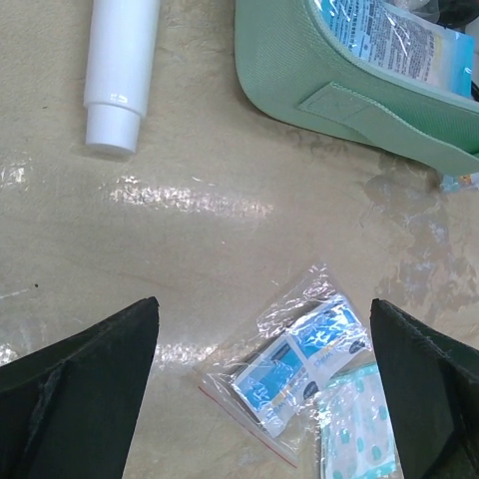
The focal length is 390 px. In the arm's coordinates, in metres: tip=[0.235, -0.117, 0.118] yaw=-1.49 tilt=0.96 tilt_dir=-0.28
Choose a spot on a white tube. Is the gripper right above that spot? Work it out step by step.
White tube: pixel (124, 24)
Where the gripper would land: (190, 286)
Offset right in the image ≈ -0.045 m
Offset up in the image ≈ 0.136 m
Image right, in the arm's axes = (cos(yaw), sin(yaw)) = (cos(-1.49), sin(-1.49)) = (0.081, -0.997)
Image up, in the arm's axes = (-sin(yaw), cos(yaw)) = (0.997, 0.081)
Move = offset right * image right + offset up * image up = -0.045 * (0.081, -0.997) + 0.136 * (0.997, 0.081) = (0.132, 0.056) m
New position = tip + move = (0.235, -0.117) + (0.132, 0.056) = (0.367, -0.061) m
Length of the move = sqrt(0.132^2 + 0.056^2) = 0.143 m
Lined up (within 0.02 m)? 0.143 >= 0.02, so no
